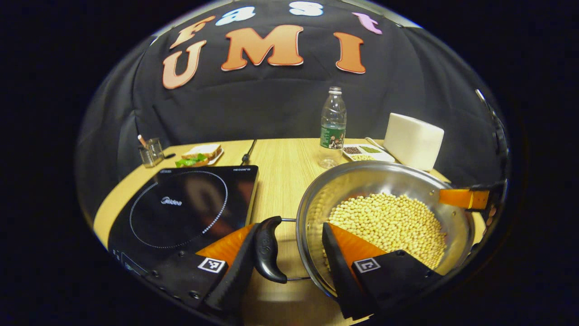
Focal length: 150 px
- Could you estimate how far the spot at (389, 193) is from the camera?
A) 22.4 cm B) 12.4 cm
- A
- Could you estimate how far the spot at (252, 83) is from the camera?
A) 91.8 cm B) 166.5 cm C) 50.6 cm
- C
- Could you estimate how far the spot at (209, 176) is from the camera?
A) 37.3 cm B) 24.7 cm C) 85.2 cm D) 56.4 cm
- B
- Could you estimate how far the spot at (243, 112) is from the camera?
A) 116.7 cm B) 58.0 cm
- B
- Could you estimate how far the spot at (405, 189) is from the camera?
A) 5.9 cm B) 21.0 cm C) 11.2 cm D) 39.5 cm
- B
- Could you estimate how far the spot at (309, 84) is from the camera?
A) 51.0 cm B) 92.9 cm
- A
